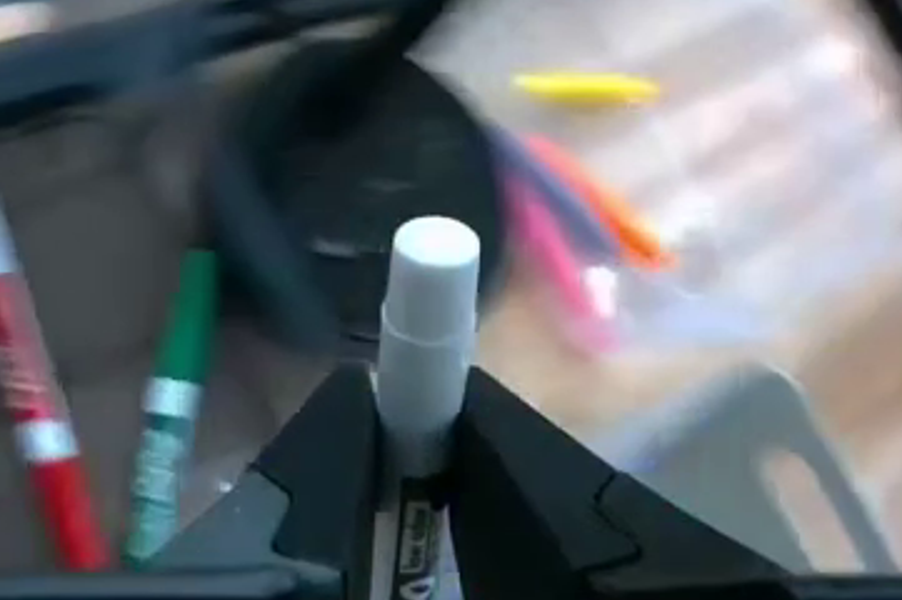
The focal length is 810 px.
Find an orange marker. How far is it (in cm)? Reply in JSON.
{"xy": [648, 253], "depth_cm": 38.4}
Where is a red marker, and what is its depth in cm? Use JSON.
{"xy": [36, 403], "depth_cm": 24.8}
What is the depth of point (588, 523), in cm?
6.6
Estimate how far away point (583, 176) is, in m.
0.383
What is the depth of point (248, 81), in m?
0.296
